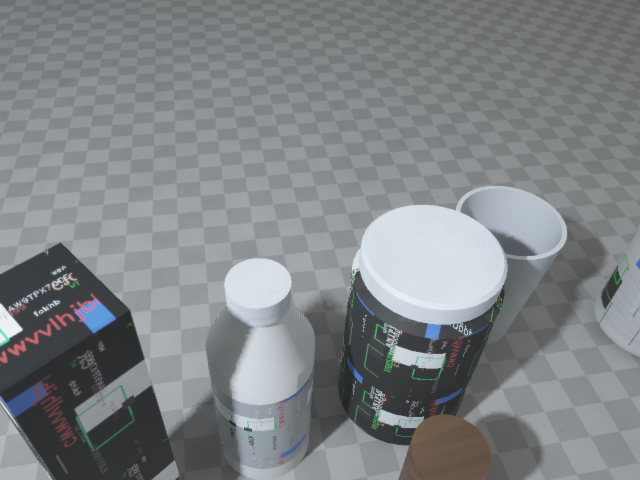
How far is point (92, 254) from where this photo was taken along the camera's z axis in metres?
0.465

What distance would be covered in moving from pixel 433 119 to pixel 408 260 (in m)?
0.386

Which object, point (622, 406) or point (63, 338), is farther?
point (622, 406)

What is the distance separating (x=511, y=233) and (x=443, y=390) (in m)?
0.144

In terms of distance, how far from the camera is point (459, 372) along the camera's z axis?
30.5cm

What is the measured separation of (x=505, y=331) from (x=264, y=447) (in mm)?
202

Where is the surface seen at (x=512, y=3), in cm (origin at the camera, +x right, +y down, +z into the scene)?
(29.7, -36.5, 88.2)

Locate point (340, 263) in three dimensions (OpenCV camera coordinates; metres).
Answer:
(0.017, 0.019, 0.470)

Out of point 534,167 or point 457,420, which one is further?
point 534,167

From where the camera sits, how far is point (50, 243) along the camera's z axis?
47.2cm

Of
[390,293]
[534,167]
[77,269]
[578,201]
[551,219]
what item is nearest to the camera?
[77,269]

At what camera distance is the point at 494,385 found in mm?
393

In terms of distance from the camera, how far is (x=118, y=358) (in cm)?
19.9

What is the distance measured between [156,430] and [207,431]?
0.124 meters

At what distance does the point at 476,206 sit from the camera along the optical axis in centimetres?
39.2

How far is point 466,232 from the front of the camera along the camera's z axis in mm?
301

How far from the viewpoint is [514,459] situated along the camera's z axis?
0.356 m
